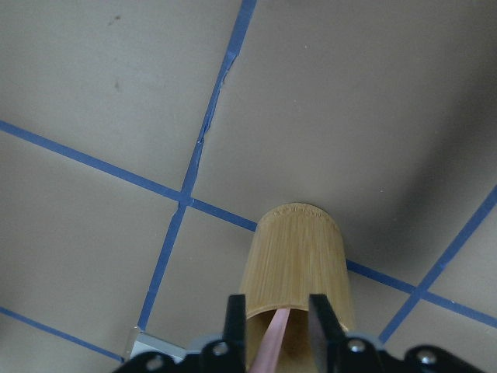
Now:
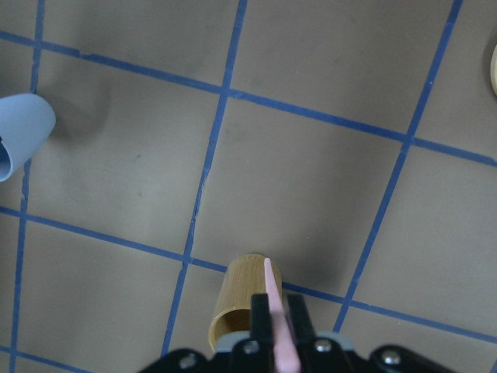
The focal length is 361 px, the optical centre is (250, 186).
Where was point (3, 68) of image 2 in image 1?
out of view
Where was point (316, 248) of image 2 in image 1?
[392, 209]
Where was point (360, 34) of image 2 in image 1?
out of view
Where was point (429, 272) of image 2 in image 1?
out of view
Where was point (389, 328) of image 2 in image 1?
[471, 335]
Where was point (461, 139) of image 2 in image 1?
out of view
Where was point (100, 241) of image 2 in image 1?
[56, 155]
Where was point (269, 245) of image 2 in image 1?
[318, 196]
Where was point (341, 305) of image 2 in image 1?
[409, 295]
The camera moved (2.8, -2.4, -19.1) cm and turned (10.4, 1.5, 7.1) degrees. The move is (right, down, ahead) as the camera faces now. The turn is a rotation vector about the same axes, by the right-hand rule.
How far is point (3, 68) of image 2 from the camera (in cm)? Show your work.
In image 1: out of view, so can't triangulate
Depth by eye ≈ 46.7 cm
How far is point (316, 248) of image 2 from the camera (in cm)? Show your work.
In image 1: (392, 209)
Lens distortion: small
Corrected for the turn = (392, 209) rotated by (-10.4, -1.5, -7.1) degrees = (390, 258)
Shift in x = 390 − 316 = 74 px
Pixels from centre = 390 − 250 = 140 px
Depth = (focal length × move right − pixels from centre × move ahead) ÷ shift = (361 × 2.8 − 140 × (-19.1)) ÷ 74 = (1010.8 − (-2674)) ÷ 74 = 3684.8 ÷ 74 = 49.8 cm
